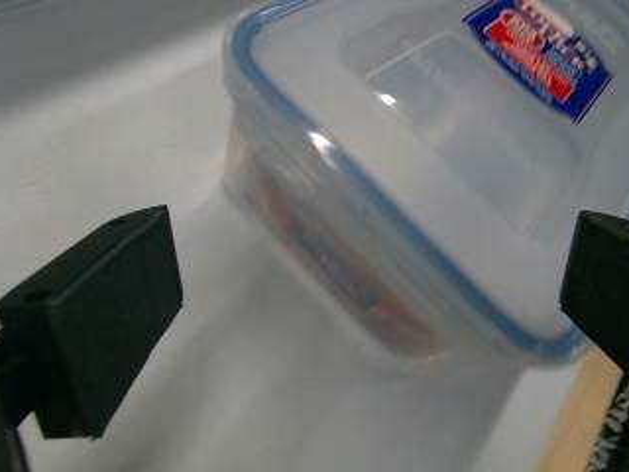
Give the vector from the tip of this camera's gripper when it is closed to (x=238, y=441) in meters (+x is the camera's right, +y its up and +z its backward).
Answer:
(-0.040, -0.061, -0.021)

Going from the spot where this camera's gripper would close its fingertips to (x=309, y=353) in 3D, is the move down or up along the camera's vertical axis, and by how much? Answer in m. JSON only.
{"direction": "down", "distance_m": 0.039}

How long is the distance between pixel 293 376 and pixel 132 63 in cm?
14.2

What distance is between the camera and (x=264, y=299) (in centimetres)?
15.3

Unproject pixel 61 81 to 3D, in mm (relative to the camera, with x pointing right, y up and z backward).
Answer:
(-96, 59, -169)

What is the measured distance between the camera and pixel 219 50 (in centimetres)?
19.8

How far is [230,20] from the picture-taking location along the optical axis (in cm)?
20.8

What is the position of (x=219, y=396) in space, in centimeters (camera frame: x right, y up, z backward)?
(-3.0, -5.0, -13.6)

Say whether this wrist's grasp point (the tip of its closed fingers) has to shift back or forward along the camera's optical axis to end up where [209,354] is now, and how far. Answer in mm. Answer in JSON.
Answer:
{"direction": "forward", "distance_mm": 29}

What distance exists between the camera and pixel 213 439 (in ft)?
0.43

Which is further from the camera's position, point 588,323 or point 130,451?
point 130,451

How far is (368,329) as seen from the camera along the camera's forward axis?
15.8cm

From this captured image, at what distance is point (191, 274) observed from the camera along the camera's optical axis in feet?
0.49

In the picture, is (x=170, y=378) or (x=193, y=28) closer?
(x=170, y=378)

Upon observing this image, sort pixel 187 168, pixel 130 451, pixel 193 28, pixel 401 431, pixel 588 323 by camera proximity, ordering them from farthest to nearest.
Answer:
pixel 193 28, pixel 187 168, pixel 401 431, pixel 130 451, pixel 588 323

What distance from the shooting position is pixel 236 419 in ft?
0.44

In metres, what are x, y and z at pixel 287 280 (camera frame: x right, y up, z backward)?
(-0.009, -0.016, -0.158)

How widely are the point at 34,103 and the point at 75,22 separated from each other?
45 mm

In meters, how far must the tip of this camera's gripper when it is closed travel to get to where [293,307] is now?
0.06

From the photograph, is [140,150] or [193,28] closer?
[140,150]

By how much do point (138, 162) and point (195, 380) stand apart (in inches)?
3.25

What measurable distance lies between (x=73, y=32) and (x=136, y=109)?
0.144ft

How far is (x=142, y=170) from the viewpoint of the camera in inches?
6.37

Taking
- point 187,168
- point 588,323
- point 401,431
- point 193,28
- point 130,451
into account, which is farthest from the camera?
point 193,28

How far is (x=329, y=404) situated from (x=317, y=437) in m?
0.01

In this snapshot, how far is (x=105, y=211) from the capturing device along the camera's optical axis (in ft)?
0.50

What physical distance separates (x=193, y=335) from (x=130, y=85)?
105mm
